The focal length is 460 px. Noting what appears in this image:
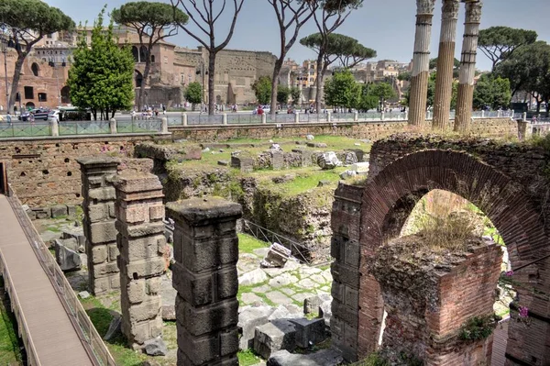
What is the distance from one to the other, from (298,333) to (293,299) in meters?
2.09

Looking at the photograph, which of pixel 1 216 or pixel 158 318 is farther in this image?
pixel 1 216

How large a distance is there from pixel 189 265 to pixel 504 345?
4.88 metres

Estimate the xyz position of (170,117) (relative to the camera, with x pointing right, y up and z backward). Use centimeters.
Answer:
(-488, 305, -2169)

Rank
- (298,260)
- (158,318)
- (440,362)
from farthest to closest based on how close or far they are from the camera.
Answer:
(298,260), (158,318), (440,362)

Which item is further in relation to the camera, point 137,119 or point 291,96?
point 291,96

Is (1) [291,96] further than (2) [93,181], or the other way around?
(1) [291,96]

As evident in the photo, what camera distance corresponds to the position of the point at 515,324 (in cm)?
565

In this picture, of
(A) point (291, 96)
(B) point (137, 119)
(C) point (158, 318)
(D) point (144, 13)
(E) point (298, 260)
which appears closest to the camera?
(C) point (158, 318)

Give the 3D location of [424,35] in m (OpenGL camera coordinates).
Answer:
(4.15, 4.09, -12.80)

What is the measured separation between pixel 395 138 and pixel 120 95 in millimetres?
16912

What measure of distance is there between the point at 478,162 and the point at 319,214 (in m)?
6.92

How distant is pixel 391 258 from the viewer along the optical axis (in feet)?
14.6

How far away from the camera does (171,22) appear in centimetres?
3522

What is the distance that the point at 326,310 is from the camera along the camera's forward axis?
844 centimetres

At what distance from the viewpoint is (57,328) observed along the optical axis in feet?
21.4

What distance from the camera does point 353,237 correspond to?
720cm

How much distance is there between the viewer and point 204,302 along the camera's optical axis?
5.09 metres

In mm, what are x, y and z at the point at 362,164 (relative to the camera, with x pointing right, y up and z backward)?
(2701, 566, -14266)

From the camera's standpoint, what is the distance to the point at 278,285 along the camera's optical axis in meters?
10.2

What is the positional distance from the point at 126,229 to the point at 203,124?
15.7 meters

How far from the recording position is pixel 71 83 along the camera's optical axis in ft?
67.4

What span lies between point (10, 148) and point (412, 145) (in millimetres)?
15594
